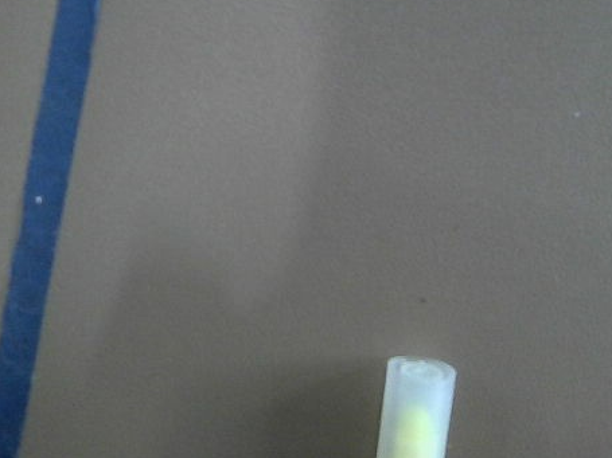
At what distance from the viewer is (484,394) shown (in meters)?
0.151

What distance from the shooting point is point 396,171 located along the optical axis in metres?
0.145

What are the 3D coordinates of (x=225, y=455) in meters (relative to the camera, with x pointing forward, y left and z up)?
(0.156, 0.020, -0.056)

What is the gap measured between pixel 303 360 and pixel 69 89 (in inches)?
3.33

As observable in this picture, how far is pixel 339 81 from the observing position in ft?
0.466

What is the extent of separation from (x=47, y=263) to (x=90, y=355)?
0.080 ft

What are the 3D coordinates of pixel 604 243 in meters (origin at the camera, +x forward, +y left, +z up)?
(0.145, -0.070, -0.003)

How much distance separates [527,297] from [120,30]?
0.114m

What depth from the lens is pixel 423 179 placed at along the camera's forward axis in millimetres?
145

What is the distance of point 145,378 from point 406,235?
72 mm

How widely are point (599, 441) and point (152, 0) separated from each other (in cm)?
14.9

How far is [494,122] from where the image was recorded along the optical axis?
0.142 meters

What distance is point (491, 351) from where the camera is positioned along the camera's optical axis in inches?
5.90

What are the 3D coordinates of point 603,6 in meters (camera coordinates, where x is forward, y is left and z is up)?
(0.137, -0.067, 0.051)

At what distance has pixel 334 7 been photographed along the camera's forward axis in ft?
0.459

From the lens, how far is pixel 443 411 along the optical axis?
14.5 centimetres

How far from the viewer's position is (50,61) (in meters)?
0.144

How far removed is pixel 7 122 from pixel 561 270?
0.135 m
